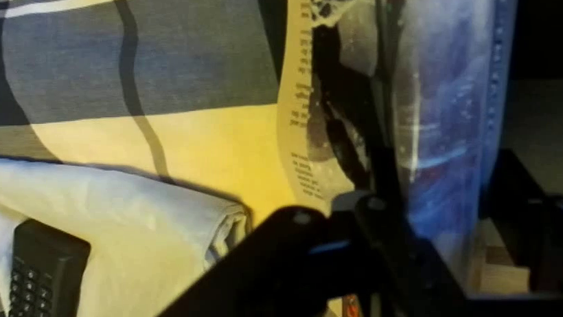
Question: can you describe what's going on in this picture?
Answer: a dark gripper is up close to a clear, shiny package with a printed label on it. underneath is a striped cloth in yellow, grey and white. a folded pale cloth and part of a black thing with rows of buttons are in the lower left.

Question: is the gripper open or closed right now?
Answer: looks closed on something

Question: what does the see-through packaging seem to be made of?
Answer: clear plastic

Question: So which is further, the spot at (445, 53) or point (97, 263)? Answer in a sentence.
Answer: Of the spot at (445, 53) and point (97, 263), the camera is farther from point (97, 263).

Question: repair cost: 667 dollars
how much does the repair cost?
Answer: the repair costs 667 dollars.

